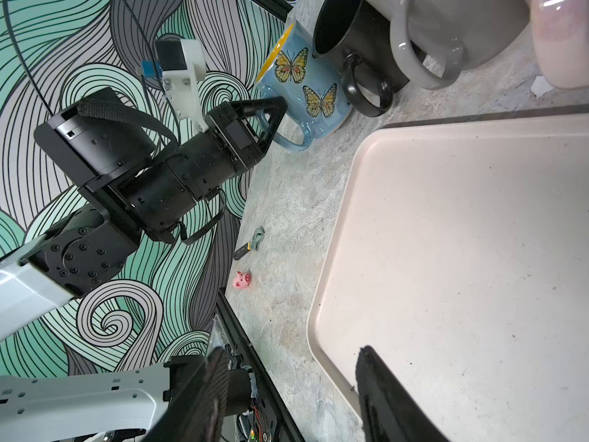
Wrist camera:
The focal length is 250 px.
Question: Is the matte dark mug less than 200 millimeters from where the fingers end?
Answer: no

